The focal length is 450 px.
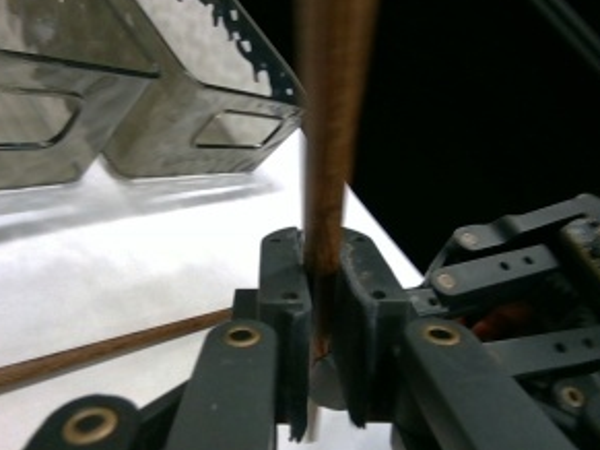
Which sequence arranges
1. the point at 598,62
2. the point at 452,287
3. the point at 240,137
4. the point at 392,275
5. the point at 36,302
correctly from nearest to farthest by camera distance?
the point at 392,275 → the point at 452,287 → the point at 36,302 → the point at 240,137 → the point at 598,62

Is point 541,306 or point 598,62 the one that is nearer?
point 541,306

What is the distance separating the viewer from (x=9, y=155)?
171 millimetres

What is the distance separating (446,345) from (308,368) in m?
0.024

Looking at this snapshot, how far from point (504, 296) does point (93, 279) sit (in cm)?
16.8

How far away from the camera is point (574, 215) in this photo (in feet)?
0.529

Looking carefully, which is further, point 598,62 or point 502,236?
point 598,62

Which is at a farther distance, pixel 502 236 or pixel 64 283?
pixel 64 283

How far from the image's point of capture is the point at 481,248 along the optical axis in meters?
0.150

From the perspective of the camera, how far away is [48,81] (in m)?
0.152

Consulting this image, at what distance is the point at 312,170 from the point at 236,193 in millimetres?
268

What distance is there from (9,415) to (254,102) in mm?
199

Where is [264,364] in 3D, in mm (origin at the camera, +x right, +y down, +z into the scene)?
(-5, 20, 63)

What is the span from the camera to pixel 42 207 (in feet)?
0.660

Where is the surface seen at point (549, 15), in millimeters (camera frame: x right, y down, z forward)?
(492, -414, 914)

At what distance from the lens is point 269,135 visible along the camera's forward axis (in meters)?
0.327

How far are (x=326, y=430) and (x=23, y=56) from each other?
22.7 centimetres

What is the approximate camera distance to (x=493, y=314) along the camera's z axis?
0.160m

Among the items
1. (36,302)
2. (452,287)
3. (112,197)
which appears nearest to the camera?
(452,287)

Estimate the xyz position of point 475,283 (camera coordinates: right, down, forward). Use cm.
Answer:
(5.4, 1.8, 14.2)

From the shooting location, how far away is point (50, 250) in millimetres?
190

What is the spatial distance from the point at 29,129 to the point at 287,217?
0.203 m

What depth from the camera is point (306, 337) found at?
3.01 inches
